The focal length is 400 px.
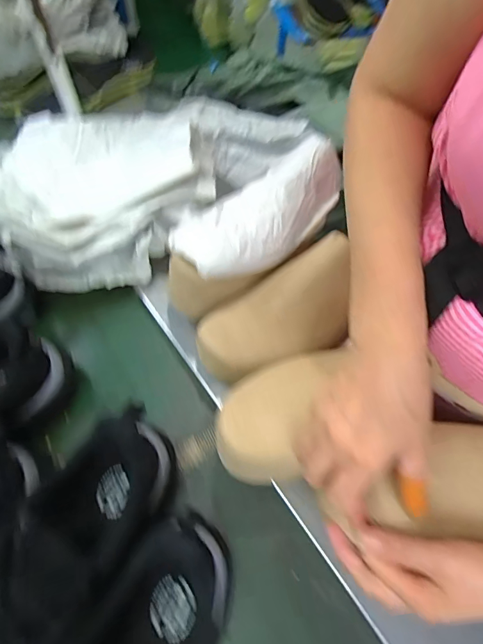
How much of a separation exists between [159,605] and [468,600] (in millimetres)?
252

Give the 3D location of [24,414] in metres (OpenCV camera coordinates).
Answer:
(-0.239, 0.102, 0.442)

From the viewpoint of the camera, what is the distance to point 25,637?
0.301 metres

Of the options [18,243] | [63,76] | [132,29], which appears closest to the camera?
[18,243]

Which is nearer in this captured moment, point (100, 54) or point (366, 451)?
point (366, 451)

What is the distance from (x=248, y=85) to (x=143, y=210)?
32.90 inches

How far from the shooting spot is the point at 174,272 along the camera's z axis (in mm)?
493

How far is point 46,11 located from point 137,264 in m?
0.583

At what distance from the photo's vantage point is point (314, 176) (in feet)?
1.529

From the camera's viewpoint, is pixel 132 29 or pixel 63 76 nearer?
pixel 63 76

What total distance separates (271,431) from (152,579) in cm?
17.1

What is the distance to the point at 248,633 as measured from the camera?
374 millimetres

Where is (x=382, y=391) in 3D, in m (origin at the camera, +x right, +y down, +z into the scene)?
(0.095, 0.047, 0.270)

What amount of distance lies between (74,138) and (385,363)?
2.216 ft

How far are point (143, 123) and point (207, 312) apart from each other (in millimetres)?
434

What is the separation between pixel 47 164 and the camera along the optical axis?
651 mm

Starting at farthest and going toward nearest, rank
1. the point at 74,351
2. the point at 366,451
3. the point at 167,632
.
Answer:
the point at 74,351
the point at 167,632
the point at 366,451

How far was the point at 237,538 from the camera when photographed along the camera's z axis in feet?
1.353

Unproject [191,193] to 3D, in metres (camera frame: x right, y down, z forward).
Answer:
(-0.065, -0.167, 0.519)

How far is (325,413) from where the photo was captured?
0.295 metres

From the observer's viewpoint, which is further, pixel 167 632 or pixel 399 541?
pixel 167 632

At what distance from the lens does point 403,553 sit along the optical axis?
11.52 inches

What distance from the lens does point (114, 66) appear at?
0.883 metres
